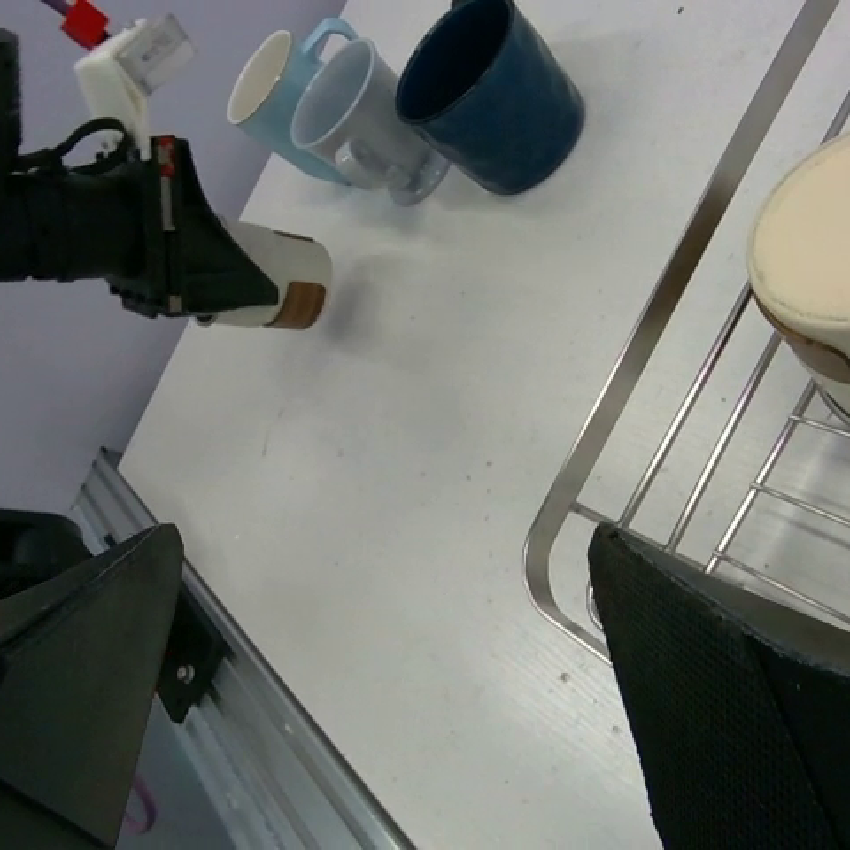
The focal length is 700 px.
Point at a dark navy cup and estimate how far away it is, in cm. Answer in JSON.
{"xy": [486, 92], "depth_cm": 38.0}
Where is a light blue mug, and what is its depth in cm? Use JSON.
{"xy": [280, 69], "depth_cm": 53.1}
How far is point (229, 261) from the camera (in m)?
0.422
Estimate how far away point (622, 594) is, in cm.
12.7
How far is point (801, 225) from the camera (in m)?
0.194
